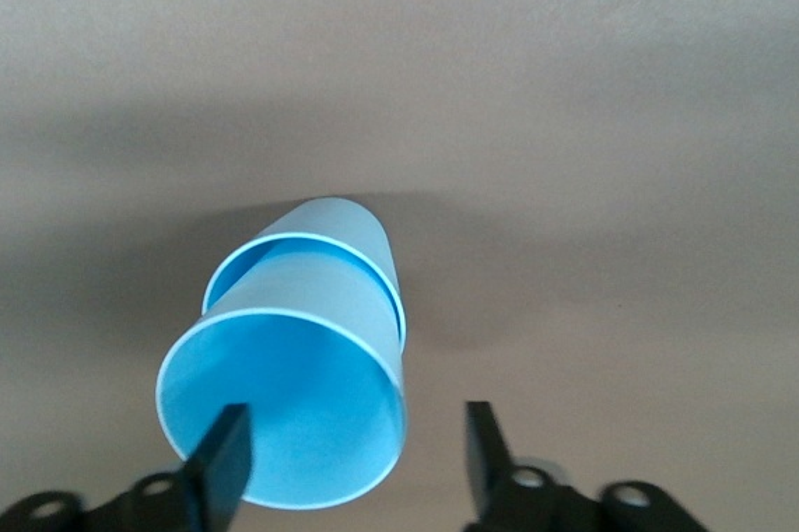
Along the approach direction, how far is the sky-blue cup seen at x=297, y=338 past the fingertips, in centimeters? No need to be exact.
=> About 5 cm, forward only.
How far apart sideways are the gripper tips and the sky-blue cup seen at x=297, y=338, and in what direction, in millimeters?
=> My estimate is 28 mm to the left.
